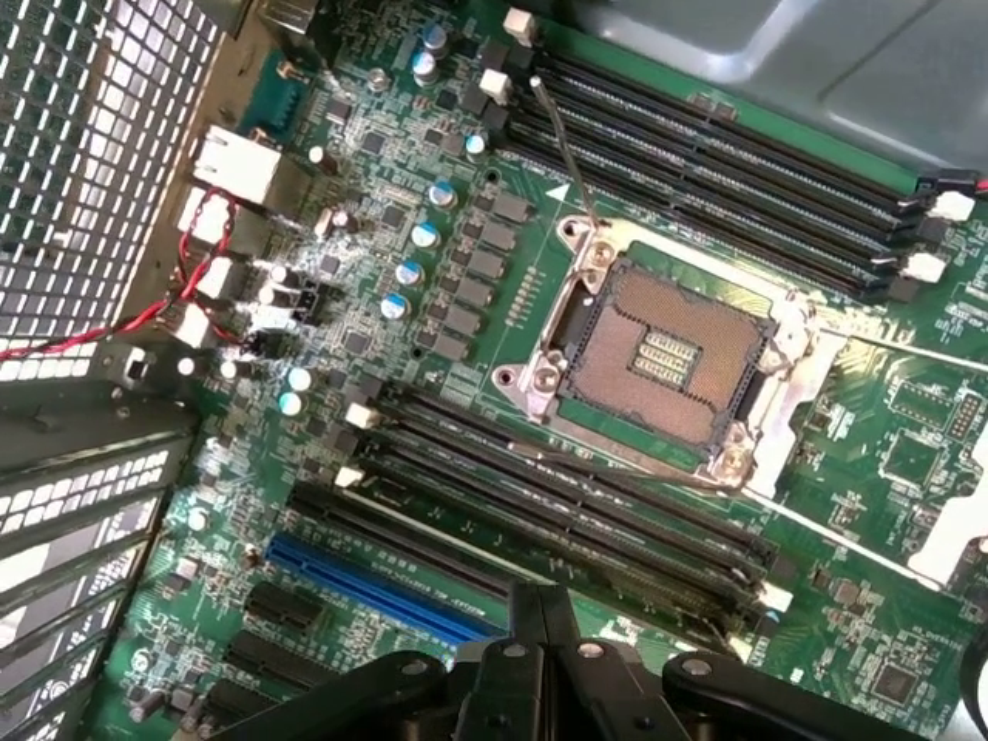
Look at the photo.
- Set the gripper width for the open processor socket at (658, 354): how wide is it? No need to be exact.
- 0.09 m
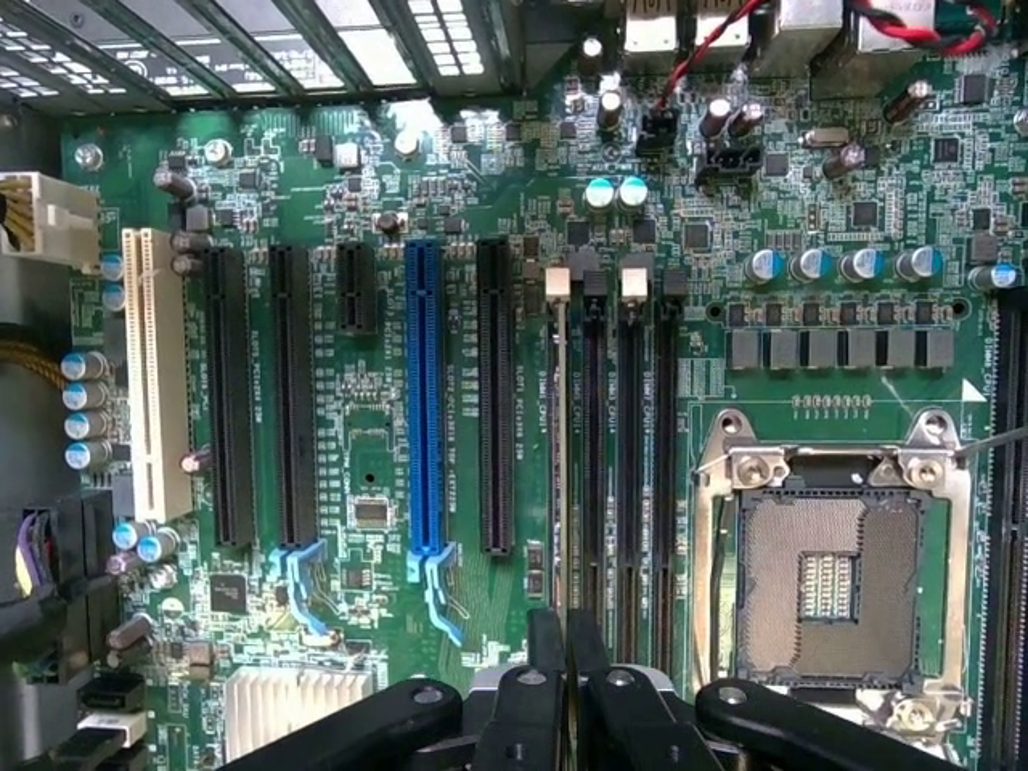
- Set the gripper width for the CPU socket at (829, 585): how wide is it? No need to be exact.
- 0.05 m
